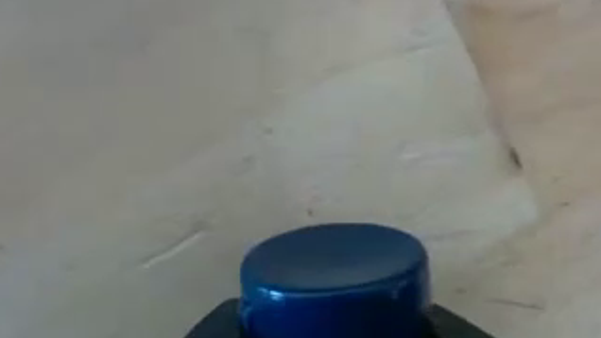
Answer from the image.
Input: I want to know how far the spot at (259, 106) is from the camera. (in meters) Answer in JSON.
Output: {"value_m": 0.099}
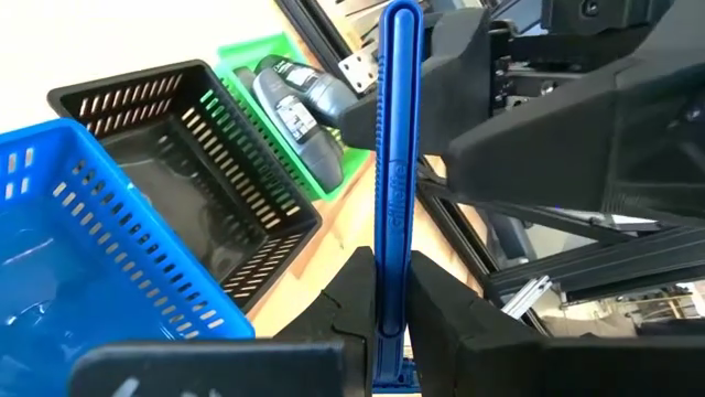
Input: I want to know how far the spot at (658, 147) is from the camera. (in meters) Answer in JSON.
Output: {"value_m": 0.071}
